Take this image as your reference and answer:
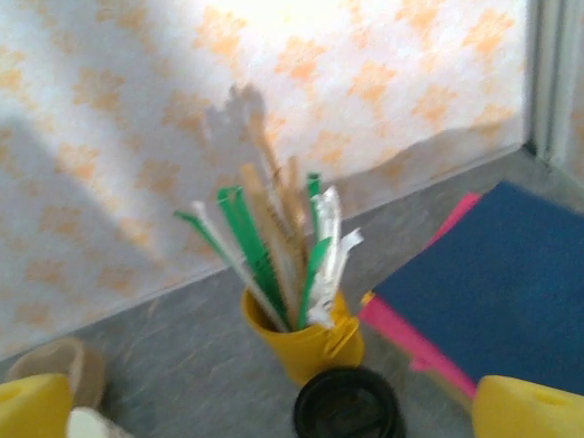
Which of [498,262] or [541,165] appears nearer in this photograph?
[498,262]

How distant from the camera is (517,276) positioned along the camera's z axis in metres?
0.402

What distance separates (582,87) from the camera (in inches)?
20.77

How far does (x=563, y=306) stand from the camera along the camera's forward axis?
37.0cm

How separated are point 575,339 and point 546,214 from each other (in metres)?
0.137

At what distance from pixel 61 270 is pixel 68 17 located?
34.3cm

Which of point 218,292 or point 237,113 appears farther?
point 218,292

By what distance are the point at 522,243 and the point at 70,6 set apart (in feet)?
1.597

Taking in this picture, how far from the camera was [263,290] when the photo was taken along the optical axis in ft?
1.422

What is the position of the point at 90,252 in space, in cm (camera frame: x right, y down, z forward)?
(-28.0, 4.7, 59.2)

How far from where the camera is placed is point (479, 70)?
0.553 meters

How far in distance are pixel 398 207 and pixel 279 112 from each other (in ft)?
0.678

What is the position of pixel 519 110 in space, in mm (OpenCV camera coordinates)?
(306, -146, 604)

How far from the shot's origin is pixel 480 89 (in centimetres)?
57.1

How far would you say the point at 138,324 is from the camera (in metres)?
0.603

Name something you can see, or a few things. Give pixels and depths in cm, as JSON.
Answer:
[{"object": "yellow cup", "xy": [303, 348], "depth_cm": 39.2}]

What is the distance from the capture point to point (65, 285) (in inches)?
24.32

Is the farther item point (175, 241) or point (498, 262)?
point (175, 241)
